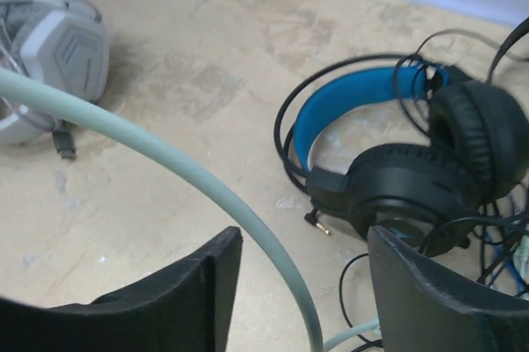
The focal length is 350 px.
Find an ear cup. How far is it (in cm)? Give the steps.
Location: (479, 123)
Edges: (448, 87), (522, 178)
Apparent size = √((522 − 448)² + (178 − 87)²) = 117 px
Real size ≈ 8.7 cm
Distance from the camera = focal length × real size ÷ apparent size = 350 × 8.7 ÷ 117 = 26.0 cm
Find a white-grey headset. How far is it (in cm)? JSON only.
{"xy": [45, 39], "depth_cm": 37.0}
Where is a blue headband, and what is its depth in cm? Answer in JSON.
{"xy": [363, 88], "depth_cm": 35.9}
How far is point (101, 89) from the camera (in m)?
0.443
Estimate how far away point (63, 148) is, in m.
0.407
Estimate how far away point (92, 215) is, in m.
0.370
